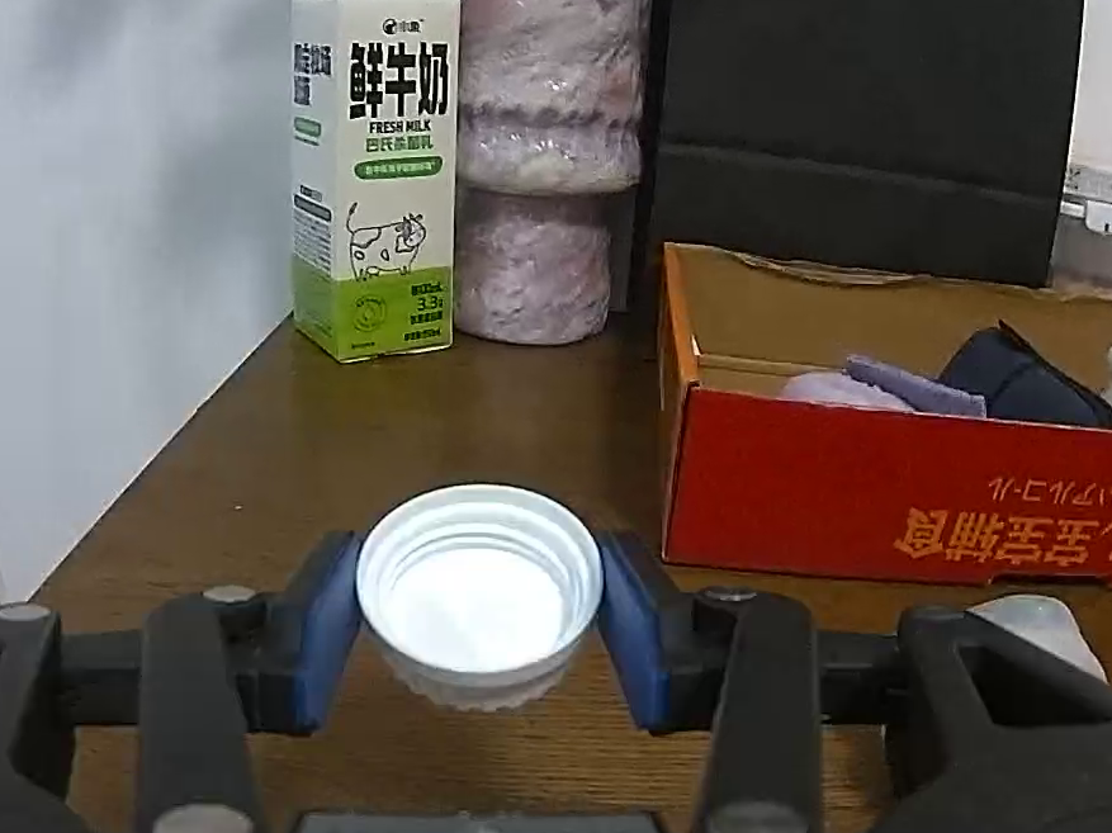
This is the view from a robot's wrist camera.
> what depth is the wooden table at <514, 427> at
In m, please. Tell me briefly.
The z-distance from the camera to the wooden table at <514, 427> is 0.458 m.
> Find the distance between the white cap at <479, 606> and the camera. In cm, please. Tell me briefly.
Measured from the camera, the white cap at <479, 606> is 13.1 cm away.
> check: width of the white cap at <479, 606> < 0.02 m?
No.
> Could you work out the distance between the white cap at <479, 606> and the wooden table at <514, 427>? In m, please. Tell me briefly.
Between the white cap at <479, 606> and the wooden table at <514, 427>, the distance is 0.327 m.
